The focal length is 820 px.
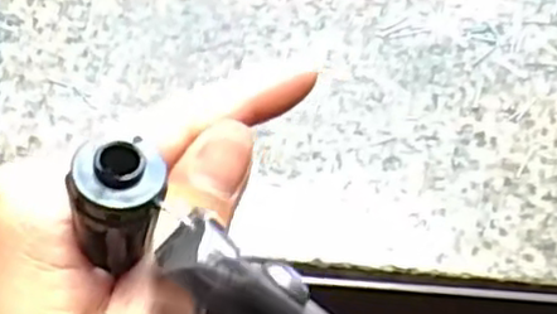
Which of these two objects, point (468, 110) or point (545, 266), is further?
point (468, 110)

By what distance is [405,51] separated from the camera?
0.41 metres

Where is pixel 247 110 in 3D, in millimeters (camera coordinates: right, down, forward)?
(-7, -11, 196)

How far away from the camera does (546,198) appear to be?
376 millimetres

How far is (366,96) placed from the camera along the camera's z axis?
1.301 feet

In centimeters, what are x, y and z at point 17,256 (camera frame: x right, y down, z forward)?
(-5.4, 2.1, 16.7)

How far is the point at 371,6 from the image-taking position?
1.389 feet

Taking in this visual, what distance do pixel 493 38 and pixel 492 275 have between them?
0.13 m

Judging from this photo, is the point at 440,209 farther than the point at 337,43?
No

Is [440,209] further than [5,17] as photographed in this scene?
No

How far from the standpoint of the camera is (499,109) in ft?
1.30

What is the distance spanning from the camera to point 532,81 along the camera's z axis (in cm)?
40.6

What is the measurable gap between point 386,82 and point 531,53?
7.5 cm

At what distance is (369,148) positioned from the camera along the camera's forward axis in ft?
1.26

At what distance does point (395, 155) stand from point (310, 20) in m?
0.09

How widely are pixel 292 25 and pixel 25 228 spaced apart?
0.27 m

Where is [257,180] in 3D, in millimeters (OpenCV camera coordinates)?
(-9, 11, 373)

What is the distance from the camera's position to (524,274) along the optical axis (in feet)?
1.17

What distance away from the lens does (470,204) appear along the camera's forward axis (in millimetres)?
371

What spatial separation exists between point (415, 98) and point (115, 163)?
0.858 feet

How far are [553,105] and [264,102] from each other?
0.795ft
